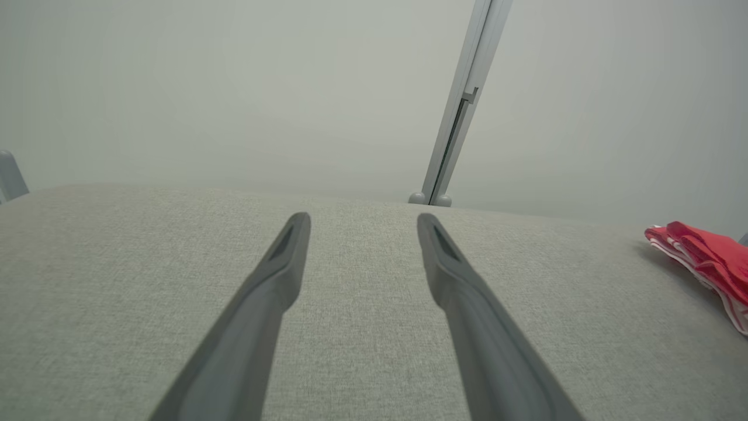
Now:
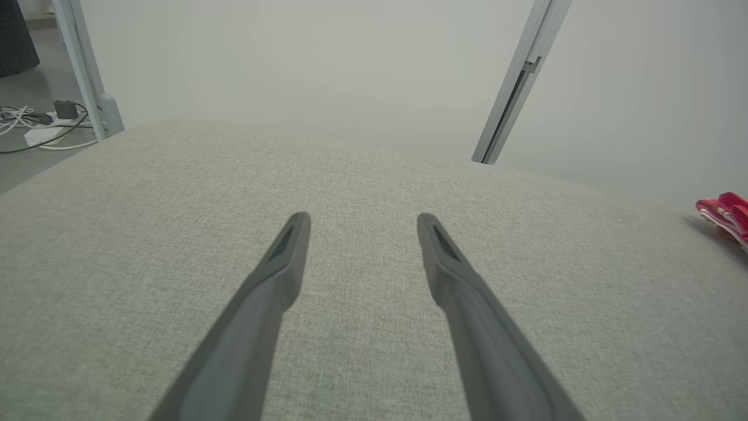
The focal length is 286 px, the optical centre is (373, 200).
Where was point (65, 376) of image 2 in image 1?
out of view
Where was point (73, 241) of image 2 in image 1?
out of view
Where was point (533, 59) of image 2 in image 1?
[470, 90]
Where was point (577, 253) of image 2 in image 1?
[537, 324]
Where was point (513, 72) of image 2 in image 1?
[453, 104]
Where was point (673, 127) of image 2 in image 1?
[608, 146]
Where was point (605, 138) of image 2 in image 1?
[547, 161]
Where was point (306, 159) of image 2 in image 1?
[216, 236]
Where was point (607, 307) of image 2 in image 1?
[578, 403]
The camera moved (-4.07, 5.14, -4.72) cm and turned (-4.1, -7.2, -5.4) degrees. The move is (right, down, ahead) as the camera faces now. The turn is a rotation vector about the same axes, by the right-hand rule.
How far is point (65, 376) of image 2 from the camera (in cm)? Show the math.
Match in image 1: out of view, so can't triangulate
Estimated depth ~ 13.3 cm
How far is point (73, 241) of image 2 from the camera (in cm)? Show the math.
Match in image 1: out of view, so can't triangulate
Estimated depth ~ 20.0 cm
